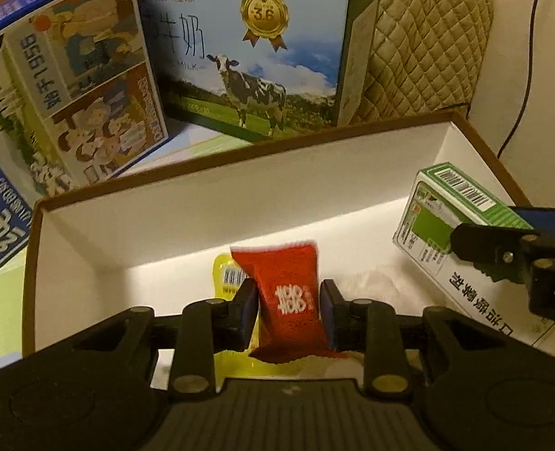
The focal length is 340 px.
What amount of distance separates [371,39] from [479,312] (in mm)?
306

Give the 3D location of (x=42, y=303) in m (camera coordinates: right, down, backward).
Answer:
(-0.154, 0.053, -0.181)

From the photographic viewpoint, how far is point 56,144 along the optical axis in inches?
10.95

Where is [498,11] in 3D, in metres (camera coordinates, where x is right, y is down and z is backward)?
(0.437, -0.419, -0.469)

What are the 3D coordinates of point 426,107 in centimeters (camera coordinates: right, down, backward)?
(29.1, -22.8, -59.1)

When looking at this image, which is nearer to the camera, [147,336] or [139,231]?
[147,336]

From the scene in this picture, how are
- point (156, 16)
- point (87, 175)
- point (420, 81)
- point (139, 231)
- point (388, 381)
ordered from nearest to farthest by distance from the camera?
point (388, 381), point (139, 231), point (156, 16), point (87, 175), point (420, 81)

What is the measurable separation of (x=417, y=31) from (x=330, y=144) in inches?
15.13

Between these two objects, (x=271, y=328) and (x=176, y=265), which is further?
(x=176, y=265)

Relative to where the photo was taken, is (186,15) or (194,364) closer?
(194,364)

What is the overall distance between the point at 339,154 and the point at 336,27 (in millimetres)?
104

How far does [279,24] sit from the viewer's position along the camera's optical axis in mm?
252

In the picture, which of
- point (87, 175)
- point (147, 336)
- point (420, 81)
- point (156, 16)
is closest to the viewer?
point (147, 336)

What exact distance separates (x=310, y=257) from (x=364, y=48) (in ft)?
0.864

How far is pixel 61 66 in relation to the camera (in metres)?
0.233

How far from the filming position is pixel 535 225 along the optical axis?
14.8 cm

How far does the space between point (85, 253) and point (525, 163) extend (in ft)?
2.549

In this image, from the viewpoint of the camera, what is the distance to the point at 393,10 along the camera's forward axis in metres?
0.410

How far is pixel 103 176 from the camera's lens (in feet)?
1.159

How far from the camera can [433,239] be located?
18.2 centimetres

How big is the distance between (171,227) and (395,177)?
0.206 metres

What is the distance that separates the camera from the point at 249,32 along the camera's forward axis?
0.890ft

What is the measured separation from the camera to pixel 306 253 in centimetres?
16.3
